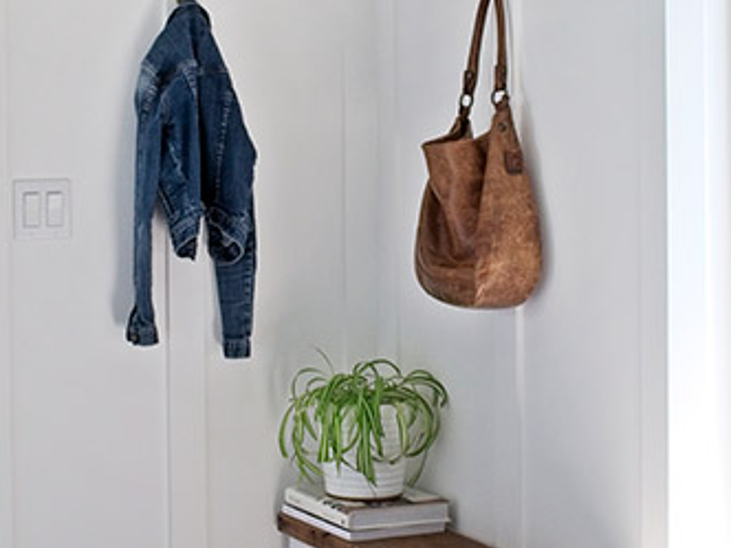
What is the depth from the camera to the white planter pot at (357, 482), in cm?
327.3
